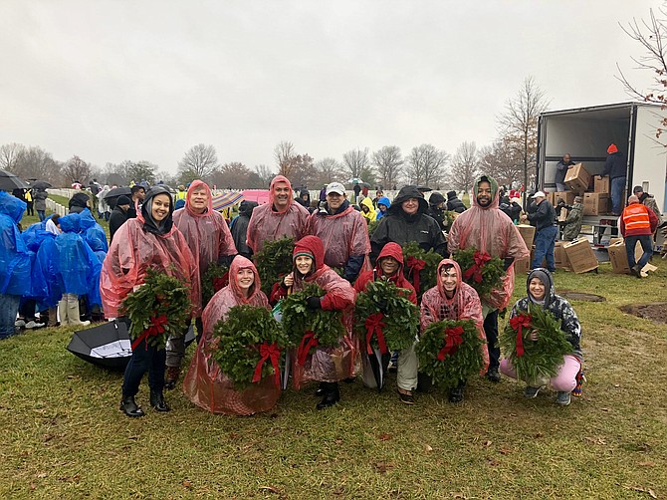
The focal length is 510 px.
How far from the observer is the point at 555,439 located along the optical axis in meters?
3.82

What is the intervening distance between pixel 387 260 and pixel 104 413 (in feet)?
9.11

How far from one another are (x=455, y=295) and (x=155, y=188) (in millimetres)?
2729

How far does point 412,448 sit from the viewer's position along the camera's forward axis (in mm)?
3727

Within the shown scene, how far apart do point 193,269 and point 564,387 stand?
11.2 feet

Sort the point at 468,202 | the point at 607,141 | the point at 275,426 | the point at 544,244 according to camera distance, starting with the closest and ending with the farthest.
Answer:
the point at 275,426
the point at 544,244
the point at 607,141
the point at 468,202

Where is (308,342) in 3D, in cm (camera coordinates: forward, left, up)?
(422, 21, -77)

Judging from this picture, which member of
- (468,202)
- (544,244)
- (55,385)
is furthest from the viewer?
(468,202)

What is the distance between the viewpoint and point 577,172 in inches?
496

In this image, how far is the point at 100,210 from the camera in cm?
2080

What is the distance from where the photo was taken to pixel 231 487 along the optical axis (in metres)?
3.25

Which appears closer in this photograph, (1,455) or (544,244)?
(1,455)

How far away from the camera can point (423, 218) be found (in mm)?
5066

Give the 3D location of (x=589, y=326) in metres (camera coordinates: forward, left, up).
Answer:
(6.80, -3.45, -1.03)

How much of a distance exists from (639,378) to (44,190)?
68.0ft

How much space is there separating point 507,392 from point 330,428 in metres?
1.79

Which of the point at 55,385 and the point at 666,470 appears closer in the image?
the point at 666,470

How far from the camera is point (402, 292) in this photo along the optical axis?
171 inches

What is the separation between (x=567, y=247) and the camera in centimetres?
1107

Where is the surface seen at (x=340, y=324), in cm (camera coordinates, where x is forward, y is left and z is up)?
(427, -6, -63)

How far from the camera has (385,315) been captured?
4.31 metres

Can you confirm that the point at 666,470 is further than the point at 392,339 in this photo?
No

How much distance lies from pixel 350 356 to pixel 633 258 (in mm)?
8666
